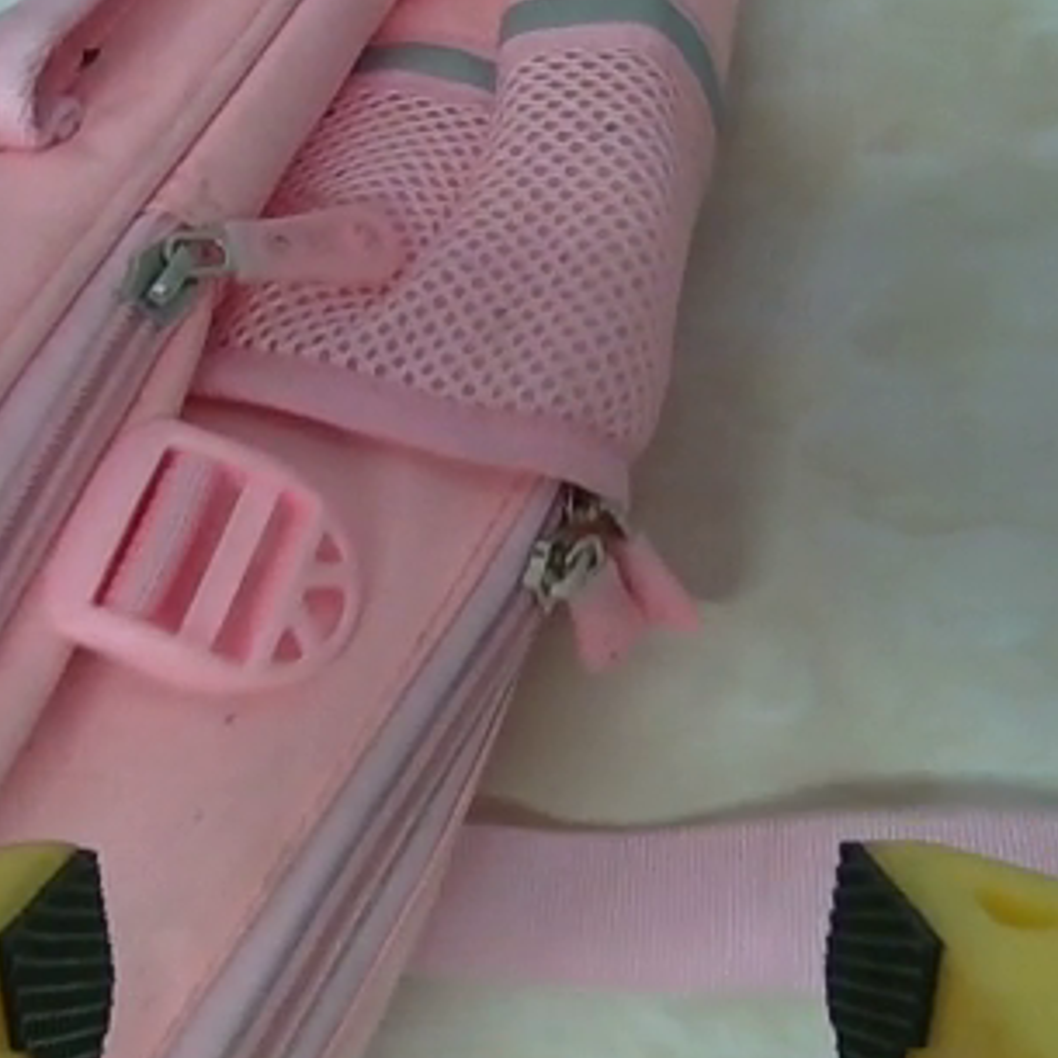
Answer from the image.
To shove the plastic buckle toward the middle of the image, which side of it do you press on, right or left?
=> Left.
Suppose the image is mirrored across its vertical midline. Is the plastic buckle then right or left of centre?
=> Right.
